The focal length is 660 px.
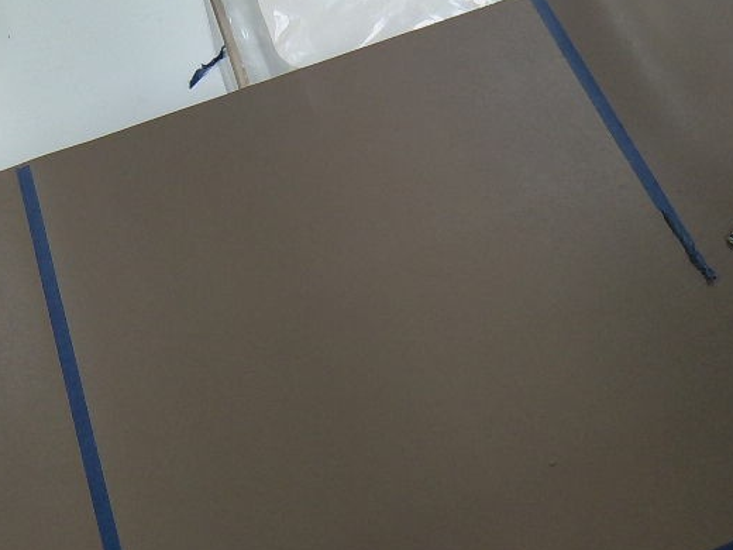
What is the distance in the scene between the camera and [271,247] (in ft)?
1.449

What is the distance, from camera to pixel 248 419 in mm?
403

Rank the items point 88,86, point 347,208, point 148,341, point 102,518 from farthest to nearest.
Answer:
point 88,86, point 347,208, point 148,341, point 102,518

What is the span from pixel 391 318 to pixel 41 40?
462mm

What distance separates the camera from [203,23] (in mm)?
626

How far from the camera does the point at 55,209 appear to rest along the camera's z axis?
0.453m

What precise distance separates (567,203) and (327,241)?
0.539 feet

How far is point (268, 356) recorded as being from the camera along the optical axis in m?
0.416

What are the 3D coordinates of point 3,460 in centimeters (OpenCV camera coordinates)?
(-22.4, 11.5, 39.5)

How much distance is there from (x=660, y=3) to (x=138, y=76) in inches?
17.57

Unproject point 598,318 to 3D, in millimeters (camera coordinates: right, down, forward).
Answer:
(148, 28, 422)

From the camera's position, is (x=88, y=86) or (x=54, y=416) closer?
(x=54, y=416)

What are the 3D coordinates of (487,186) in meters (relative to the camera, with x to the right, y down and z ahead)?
(0.083, -0.060, 0.455)

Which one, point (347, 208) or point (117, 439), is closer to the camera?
point (117, 439)

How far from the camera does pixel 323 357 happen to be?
16.37 inches

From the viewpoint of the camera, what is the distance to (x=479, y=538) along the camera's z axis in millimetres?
378

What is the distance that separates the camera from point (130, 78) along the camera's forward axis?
1.997 ft

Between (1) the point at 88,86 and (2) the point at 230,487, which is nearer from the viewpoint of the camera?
(2) the point at 230,487

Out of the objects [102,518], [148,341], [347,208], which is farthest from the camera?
[347,208]

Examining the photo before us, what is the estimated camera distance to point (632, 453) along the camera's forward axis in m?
0.393

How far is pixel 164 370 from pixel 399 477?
162mm

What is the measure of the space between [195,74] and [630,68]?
0.373 meters

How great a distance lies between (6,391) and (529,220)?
1.177 ft
